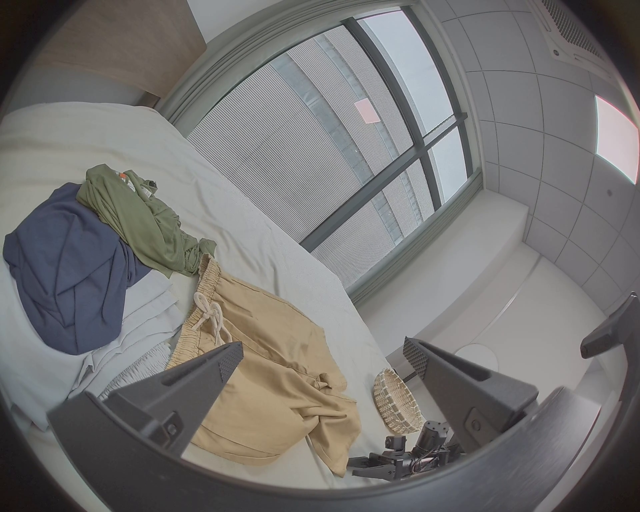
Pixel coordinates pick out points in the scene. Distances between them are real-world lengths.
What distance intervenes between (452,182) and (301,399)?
2.78m

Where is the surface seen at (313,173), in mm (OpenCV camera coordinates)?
(-53, -726, 1419)

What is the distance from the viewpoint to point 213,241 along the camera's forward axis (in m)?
0.40

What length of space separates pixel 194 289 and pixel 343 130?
1.59 metres

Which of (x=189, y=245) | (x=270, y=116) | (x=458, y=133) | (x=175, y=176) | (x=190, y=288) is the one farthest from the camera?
(x=458, y=133)

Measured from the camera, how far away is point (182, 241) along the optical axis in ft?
0.98

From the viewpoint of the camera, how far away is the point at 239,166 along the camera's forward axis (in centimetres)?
119.5

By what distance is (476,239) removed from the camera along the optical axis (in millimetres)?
1714

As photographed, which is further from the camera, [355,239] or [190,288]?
[355,239]

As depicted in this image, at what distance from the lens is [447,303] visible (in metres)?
1.62

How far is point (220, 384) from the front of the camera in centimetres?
6.2

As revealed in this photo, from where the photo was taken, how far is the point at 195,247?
33.7cm

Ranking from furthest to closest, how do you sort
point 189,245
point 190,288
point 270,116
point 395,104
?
1. point 395,104
2. point 270,116
3. point 189,245
4. point 190,288

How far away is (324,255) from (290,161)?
971mm

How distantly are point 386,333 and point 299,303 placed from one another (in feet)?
5.55

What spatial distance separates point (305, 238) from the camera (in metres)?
1.74

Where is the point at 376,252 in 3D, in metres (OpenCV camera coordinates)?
(0.697, -0.047, 2.030)

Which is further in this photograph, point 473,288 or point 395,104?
point 473,288

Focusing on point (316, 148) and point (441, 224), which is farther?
point (441, 224)

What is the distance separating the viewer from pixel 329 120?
1208mm

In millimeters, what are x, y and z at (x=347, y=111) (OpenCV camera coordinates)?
(245, -1239, 1199)

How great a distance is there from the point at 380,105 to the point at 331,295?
1706 millimetres

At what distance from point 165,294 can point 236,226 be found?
44.4cm
